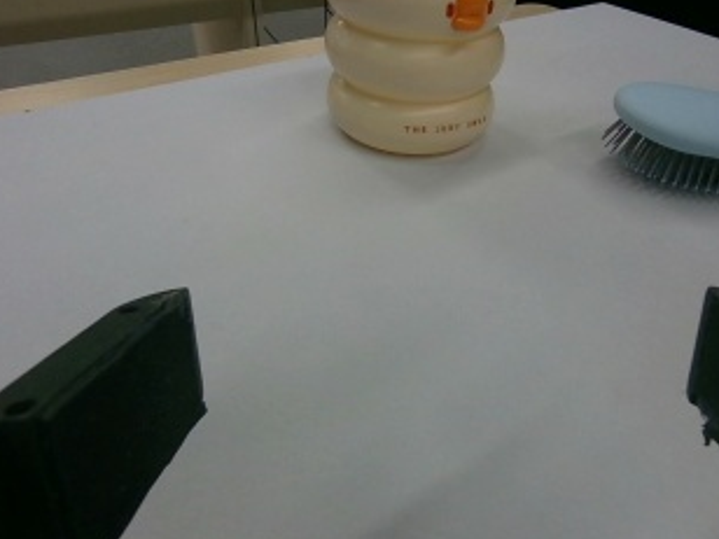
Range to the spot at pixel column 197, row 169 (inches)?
11.2 inches
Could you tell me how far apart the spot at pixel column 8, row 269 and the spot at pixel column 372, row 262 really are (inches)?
6.0 inches
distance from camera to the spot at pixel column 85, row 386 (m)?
0.065 metres
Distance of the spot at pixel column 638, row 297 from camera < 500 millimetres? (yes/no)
yes
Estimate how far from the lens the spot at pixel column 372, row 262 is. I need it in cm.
22.9 centimetres
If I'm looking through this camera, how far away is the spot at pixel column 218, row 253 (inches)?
9.2 inches
